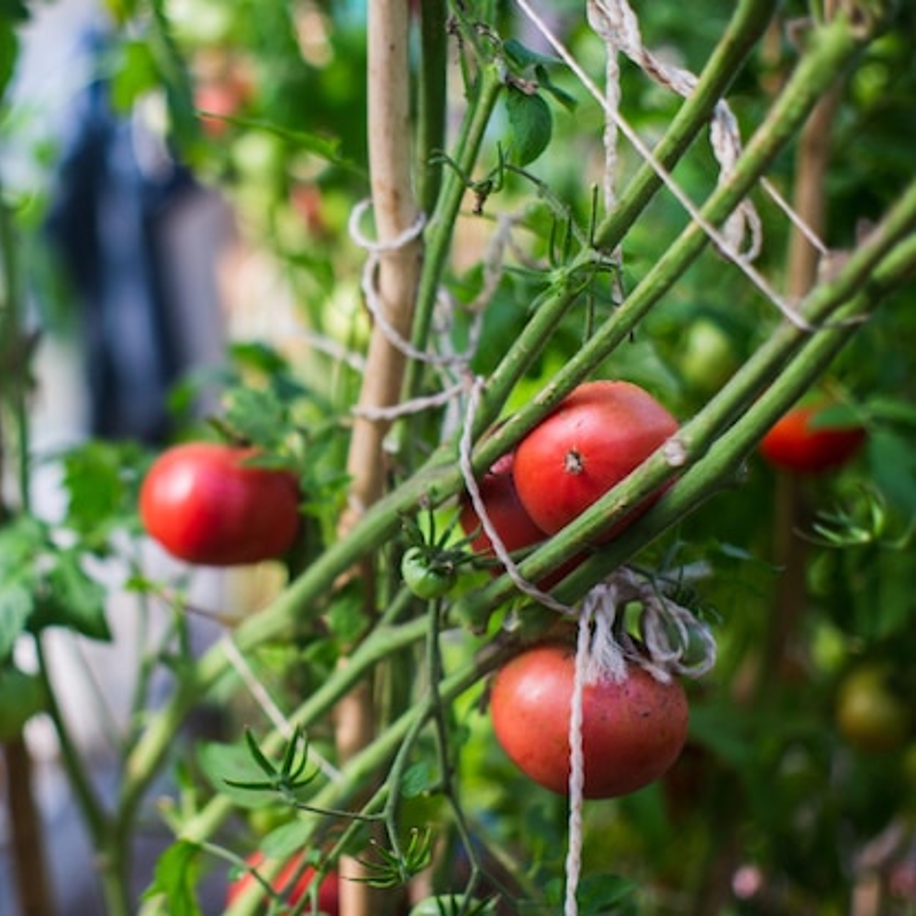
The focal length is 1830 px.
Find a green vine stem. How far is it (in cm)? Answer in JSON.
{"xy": [644, 477], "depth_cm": 63.1}
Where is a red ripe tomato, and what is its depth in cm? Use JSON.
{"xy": [607, 723], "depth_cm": 66.4}
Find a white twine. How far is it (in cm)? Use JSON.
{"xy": [486, 515], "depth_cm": 66.6}
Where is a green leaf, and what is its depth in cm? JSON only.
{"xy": [1, 591], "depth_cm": 87.3}
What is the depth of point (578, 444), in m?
0.65
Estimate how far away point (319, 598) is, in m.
0.81
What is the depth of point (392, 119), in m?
0.73
